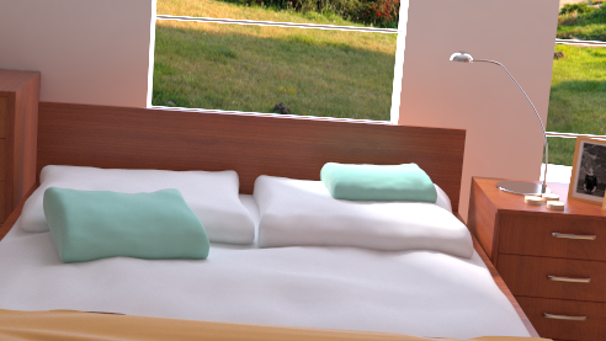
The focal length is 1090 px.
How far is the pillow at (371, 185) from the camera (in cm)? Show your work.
Endpoints: (322, 181), (434, 183)
Physical span: about 34.9 cm
Apparent span = sqrt((434 - 322)^2 + (183 - 181)^2) = 112 px
Distance from the camera = focal length * physical span / apparent span = 1090 * 34.9 / 112 = 339.7 cm
